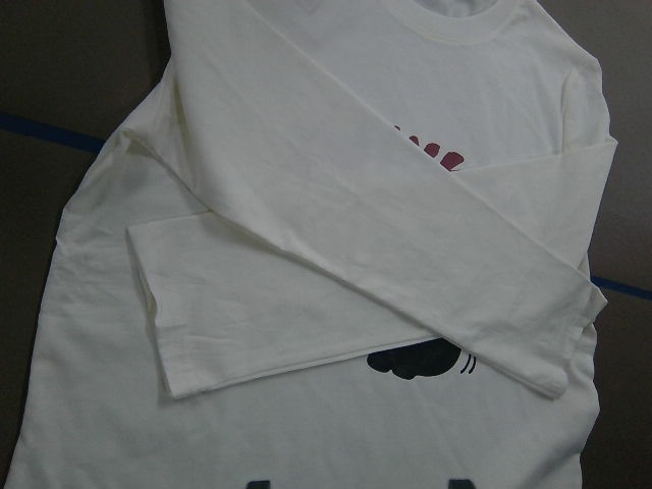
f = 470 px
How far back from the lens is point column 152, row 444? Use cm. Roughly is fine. approx. 30 centimeters
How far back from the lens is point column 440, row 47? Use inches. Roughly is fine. approx. 17 inches
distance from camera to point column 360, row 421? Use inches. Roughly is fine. approx. 14 inches
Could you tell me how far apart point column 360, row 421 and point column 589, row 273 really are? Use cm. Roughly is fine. approx. 30 centimeters
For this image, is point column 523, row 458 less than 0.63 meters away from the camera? yes
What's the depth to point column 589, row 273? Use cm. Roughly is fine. approx. 49 centimeters
